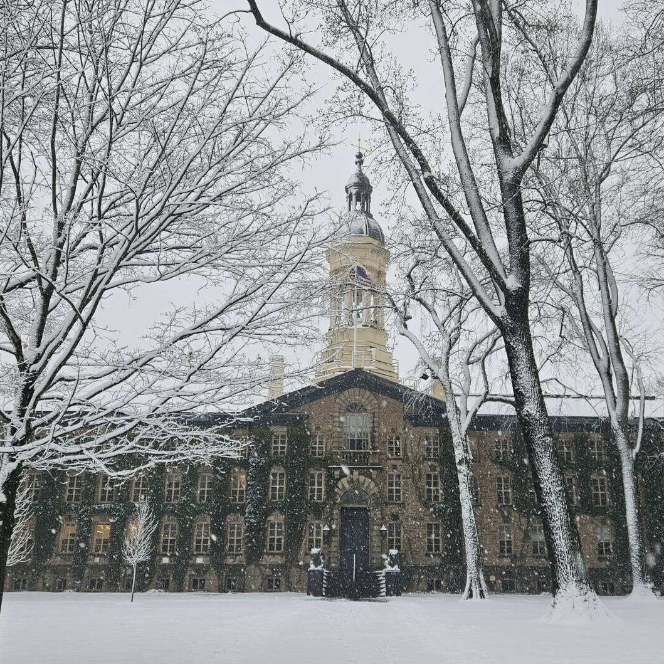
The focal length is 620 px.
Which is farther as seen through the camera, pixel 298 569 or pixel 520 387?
pixel 298 569

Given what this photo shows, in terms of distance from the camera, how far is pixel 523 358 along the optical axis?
10673mm

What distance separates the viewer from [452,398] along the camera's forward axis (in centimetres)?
1985

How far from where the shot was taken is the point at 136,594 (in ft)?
88.5

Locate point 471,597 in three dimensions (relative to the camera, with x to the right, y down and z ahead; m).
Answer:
(4.49, 8.56, 19.30)

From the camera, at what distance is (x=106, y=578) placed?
2972 cm

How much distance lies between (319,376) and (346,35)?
646 cm

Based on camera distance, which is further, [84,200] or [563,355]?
[563,355]

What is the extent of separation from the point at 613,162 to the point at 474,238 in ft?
16.6

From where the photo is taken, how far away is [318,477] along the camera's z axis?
30.4 m

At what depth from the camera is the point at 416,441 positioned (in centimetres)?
3062

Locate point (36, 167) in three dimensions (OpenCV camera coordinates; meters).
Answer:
(-3.23, -1.80, 7.11)

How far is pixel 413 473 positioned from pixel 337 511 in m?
4.16

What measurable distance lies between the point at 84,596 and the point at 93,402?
23415mm

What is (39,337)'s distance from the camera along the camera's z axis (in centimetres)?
681

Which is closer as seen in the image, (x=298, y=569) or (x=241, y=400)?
(x=241, y=400)

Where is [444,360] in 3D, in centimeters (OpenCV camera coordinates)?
(370, 93, 2000)

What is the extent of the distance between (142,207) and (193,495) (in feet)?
85.8

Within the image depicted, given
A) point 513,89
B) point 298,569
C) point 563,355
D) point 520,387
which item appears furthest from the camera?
point 298,569

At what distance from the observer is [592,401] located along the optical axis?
31.4 metres

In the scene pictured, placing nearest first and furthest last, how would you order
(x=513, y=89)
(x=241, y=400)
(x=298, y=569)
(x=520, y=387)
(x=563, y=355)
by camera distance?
1. (x=241, y=400)
2. (x=520, y=387)
3. (x=513, y=89)
4. (x=563, y=355)
5. (x=298, y=569)

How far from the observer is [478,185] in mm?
13695

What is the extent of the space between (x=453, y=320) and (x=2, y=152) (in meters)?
15.7
